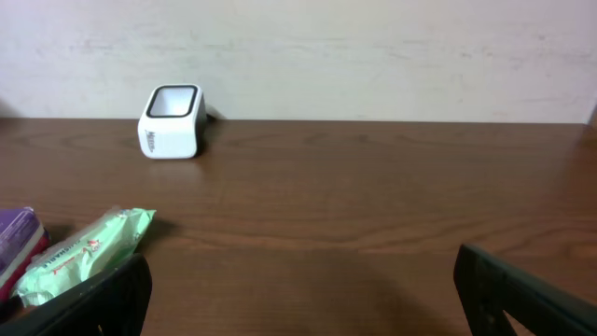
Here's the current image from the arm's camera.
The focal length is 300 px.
gripper advance needed to reach the teal pack: 14.8 cm
end effector lateral offset to the teal pack: left by 17.7 cm
the small white box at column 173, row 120 axial distance ahead of gripper: 37.1 cm
